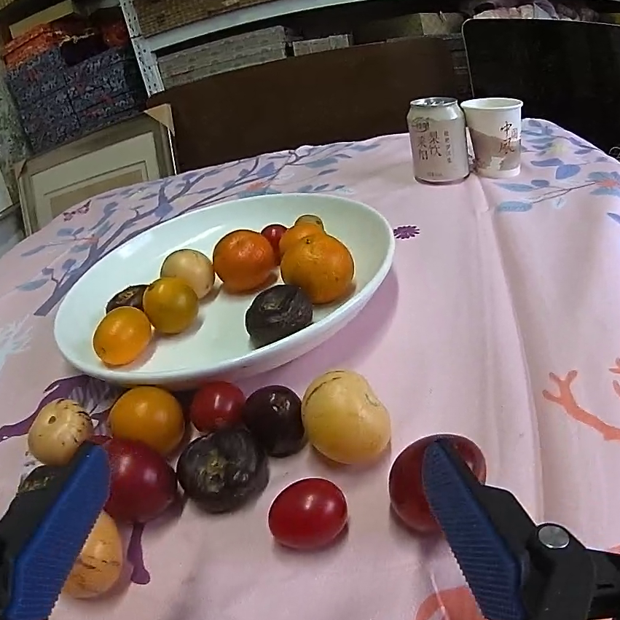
**The drink can is how far from the camera? (Unit: millimeters) Roughly is fine.**
423 mm

**Does the tan fruit fit in 80 mm of space side to side?**
Yes

**Q: distance between the small red tomato near column 308, row 513 and the paper cup near column 494, row 138? (Unit: millimeters) Roughly is fine.**
434 mm

